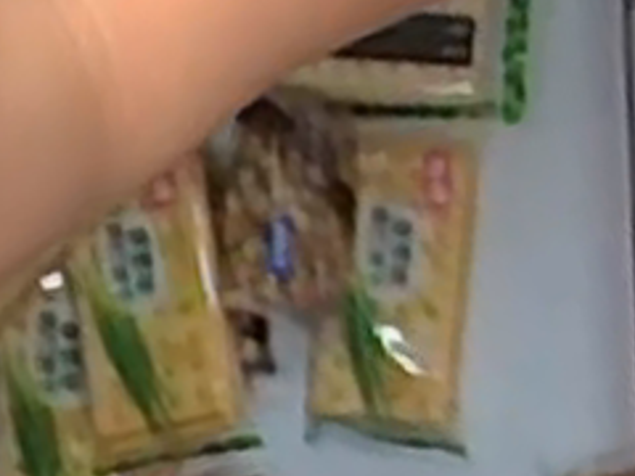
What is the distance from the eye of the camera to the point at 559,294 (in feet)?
3.202

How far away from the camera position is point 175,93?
0.367 m

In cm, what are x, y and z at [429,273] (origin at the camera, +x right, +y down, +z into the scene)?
(4.2, 1.3, 76.5)

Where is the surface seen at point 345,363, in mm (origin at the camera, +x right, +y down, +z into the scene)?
(10, 47, 758)

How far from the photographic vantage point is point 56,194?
1.190 feet

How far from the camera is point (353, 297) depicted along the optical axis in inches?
29.78

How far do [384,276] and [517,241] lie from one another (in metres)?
0.229

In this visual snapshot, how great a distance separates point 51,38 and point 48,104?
0.038 ft

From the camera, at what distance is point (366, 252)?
761 mm

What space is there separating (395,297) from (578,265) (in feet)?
0.774

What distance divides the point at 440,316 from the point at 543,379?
21.8 centimetres

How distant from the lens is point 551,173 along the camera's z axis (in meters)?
0.981

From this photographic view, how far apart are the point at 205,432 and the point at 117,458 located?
0.034 metres

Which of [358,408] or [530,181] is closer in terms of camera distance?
[358,408]

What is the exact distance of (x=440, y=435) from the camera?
76.8 centimetres

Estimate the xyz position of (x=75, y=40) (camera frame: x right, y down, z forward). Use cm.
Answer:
(-4.1, -3.4, 35.6)

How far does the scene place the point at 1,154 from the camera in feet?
1.155

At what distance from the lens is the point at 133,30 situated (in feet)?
1.184

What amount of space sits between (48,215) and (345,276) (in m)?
0.395
